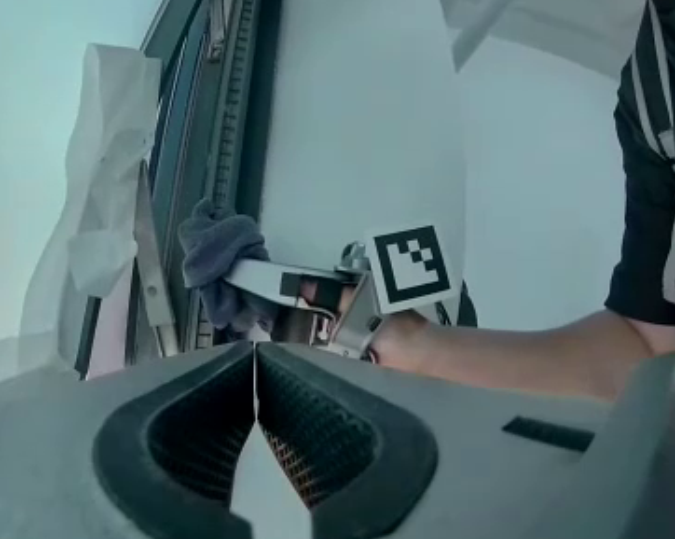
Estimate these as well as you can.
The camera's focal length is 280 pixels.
Input: Note to self: check how much farther the spot at (349, 21) is from the camera than the spot at (27, 21). Round it.
Output: It's 24 centimetres deeper.
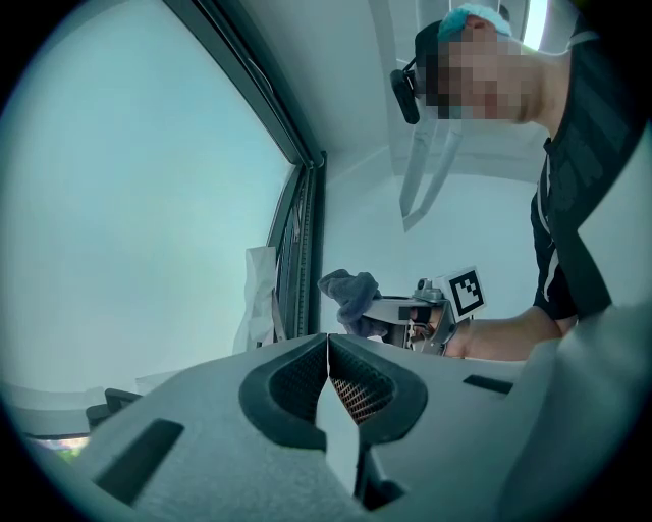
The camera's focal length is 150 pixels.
Input: Note to self: check how much farther the spot at (369, 189) is from the camera than the cloth located at (348, 297). Round it.
Output: It's 29 centimetres deeper.
